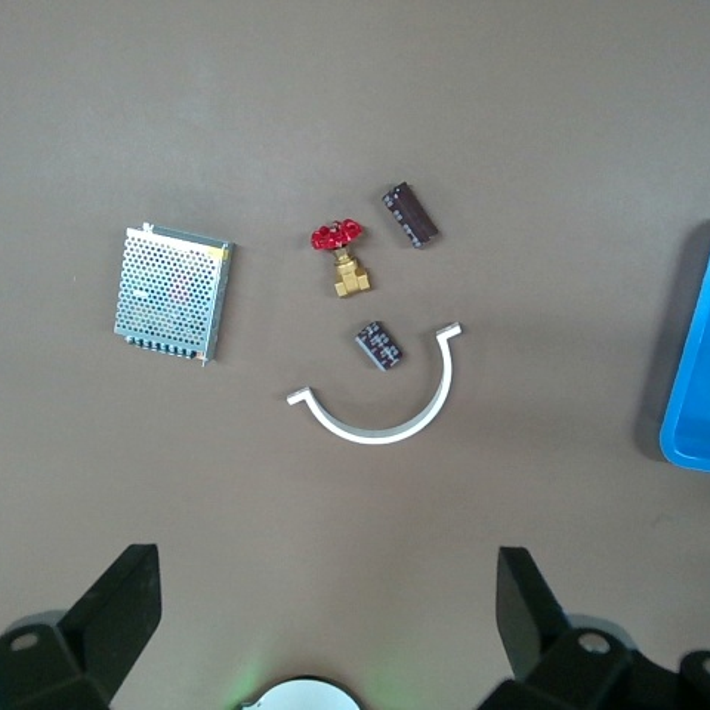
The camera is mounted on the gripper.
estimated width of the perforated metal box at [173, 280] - 10.6 cm
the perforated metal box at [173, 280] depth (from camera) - 58.5 cm
